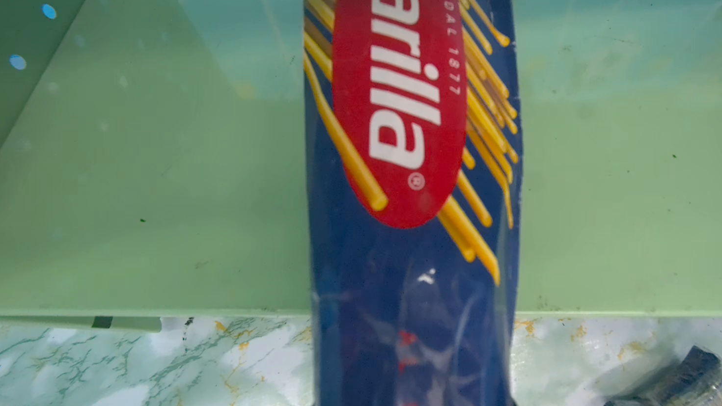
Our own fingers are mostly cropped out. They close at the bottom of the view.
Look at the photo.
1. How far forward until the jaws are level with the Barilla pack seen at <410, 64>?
around 17 mm
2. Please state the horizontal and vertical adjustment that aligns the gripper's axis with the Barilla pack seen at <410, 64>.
right: 1 mm and up: 78 mm
